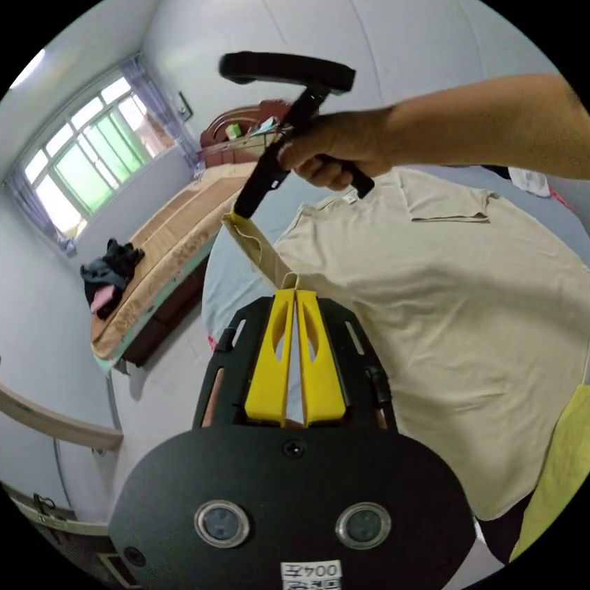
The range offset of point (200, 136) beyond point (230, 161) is 0.37 metres.
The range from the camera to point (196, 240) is 1.46 metres.
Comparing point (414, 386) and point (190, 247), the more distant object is point (190, 247).
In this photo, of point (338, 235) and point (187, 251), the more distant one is point (187, 251).
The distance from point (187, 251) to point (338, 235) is 1.42 metres.
